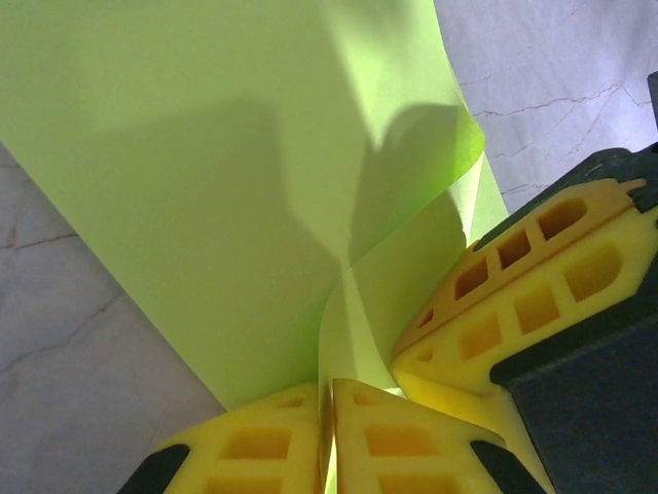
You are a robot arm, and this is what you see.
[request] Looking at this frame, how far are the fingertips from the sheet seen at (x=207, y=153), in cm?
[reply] About 6.0 centimetres.
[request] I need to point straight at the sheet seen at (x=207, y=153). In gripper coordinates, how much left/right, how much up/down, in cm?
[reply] Left 2.3 centimetres and up 5.5 centimetres.
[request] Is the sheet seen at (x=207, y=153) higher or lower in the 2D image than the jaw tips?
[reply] Higher.
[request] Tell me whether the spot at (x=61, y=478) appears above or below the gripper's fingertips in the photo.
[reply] Below.
